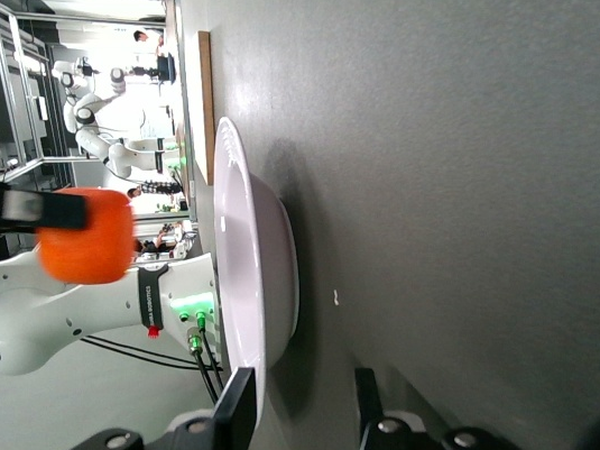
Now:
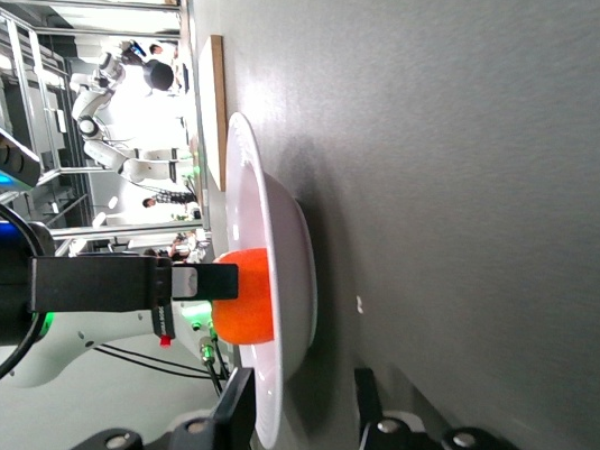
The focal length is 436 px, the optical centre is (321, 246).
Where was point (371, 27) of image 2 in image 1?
[346, 50]
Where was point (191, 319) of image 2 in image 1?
[179, 310]
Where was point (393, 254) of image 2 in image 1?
[363, 253]
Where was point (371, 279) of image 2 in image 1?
[346, 275]
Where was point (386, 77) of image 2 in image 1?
[358, 97]
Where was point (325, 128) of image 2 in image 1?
[306, 135]
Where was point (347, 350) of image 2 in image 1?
[325, 339]
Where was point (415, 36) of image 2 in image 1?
[381, 65]
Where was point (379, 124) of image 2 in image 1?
[352, 137]
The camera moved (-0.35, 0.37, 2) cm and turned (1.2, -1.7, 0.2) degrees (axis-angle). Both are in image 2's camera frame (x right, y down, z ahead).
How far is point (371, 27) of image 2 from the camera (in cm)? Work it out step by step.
Same point in image 1: (346, 50)
Lens distortion: small
Corrected for the turn = (346, 50) rotated by (-1.2, 1.7, -0.2) degrees = (358, 60)
Disparity in y = 60 - 27 = 33 px
Pixels from centre = 60 - 246 = -186 px
Depth = (focal length * move down - pixels from centre * move ahead) / disparity = (436 * 0.37 - (-186) * 2) / 33 = (161.32 - (-372)) / 33 = 533.32 / 33 = 16.2 cm
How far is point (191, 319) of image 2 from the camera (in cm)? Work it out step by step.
Same point in image 1: (179, 310)
Lens distortion: small
Corrected for the turn = (179, 310) rotated by (-1.2, 1.7, -0.2) degrees = (193, 319)
Disparity in x = 193 - 191 = 2 px, too small to triangulate
Depth by eye ≈ 78.5 cm
